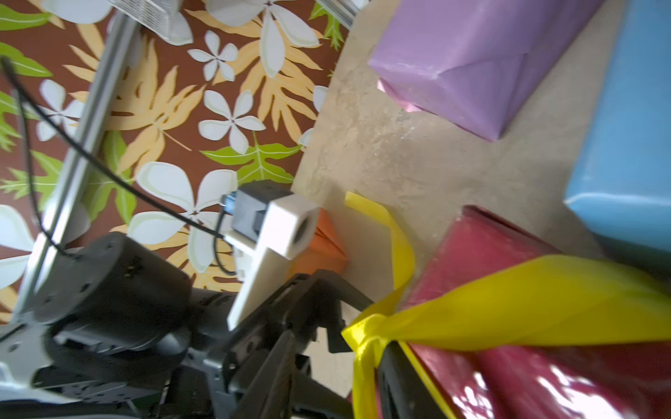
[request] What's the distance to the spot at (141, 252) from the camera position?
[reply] 15.4 centimeters
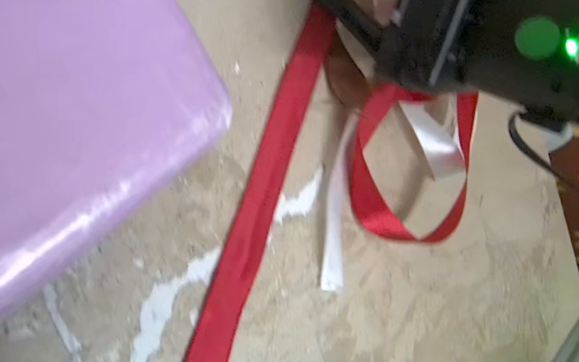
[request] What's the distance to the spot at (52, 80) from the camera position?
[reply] 8.1 centimeters
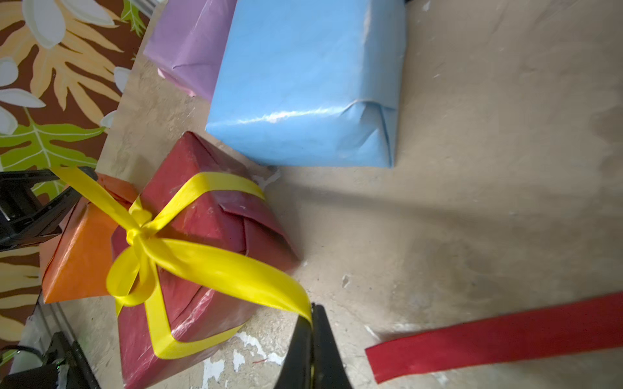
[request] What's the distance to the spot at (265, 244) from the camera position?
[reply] 16.2 centimeters
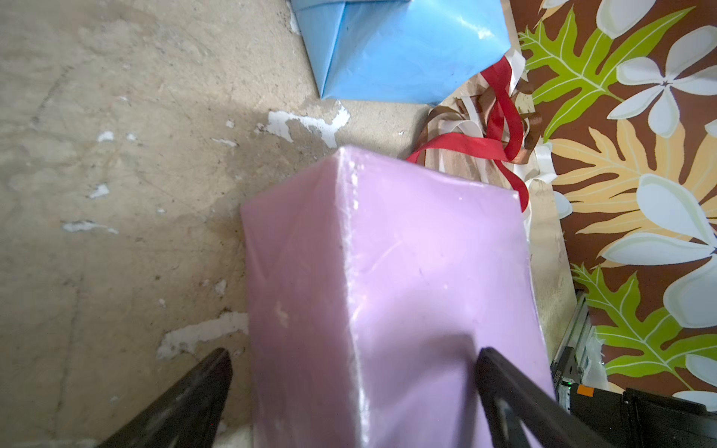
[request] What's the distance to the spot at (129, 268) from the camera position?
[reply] 9.4 centimeters
